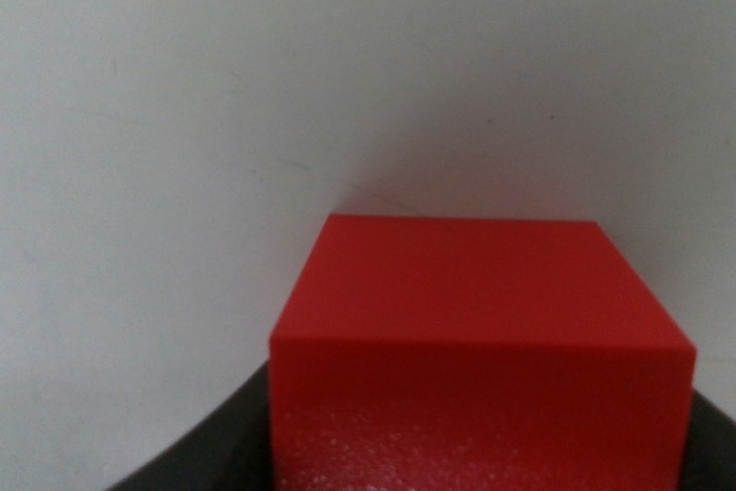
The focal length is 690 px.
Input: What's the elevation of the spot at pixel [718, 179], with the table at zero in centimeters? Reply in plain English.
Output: Its height is 0.0 cm.
